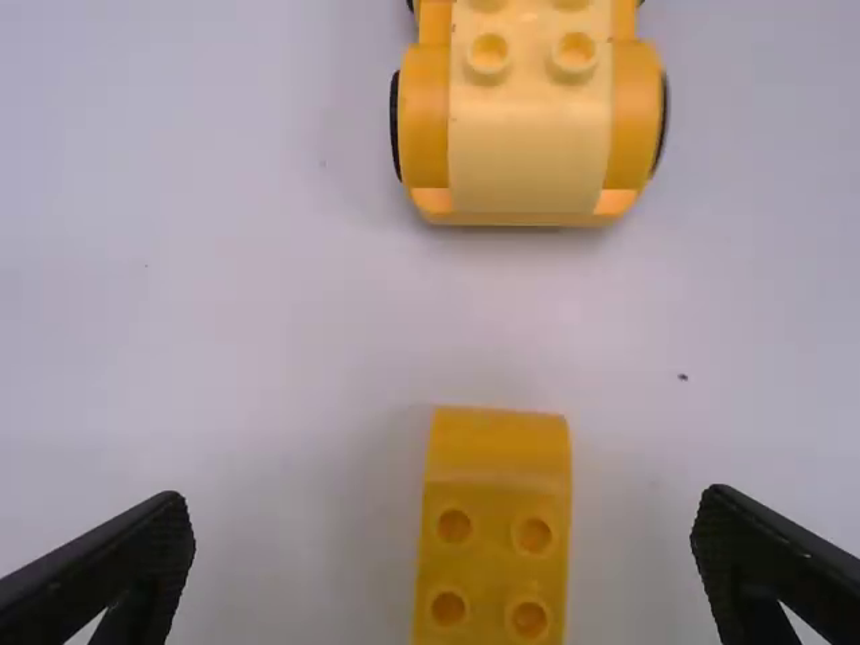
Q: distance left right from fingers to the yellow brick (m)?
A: 0.011 meters right
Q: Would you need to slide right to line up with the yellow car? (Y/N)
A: Y
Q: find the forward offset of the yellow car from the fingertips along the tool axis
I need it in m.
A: approx. 0.040 meters
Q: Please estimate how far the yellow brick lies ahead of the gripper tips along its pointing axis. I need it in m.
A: approx. 0.007 meters
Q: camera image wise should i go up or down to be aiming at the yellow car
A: up
